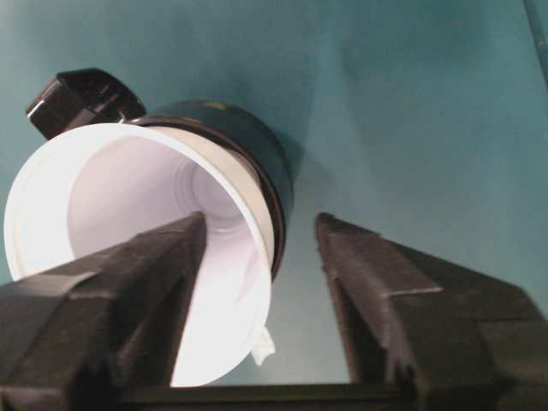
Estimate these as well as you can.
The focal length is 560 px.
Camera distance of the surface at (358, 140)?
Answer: 22.7 cm
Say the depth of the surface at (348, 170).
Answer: 23.1 cm
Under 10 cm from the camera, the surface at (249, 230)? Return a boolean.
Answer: False
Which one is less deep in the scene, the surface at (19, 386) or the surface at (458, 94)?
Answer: The surface at (19, 386)
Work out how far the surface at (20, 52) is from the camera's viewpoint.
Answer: 22.7 cm
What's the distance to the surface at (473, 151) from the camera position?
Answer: 22.4 cm
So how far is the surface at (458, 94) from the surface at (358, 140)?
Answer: 4.2 cm
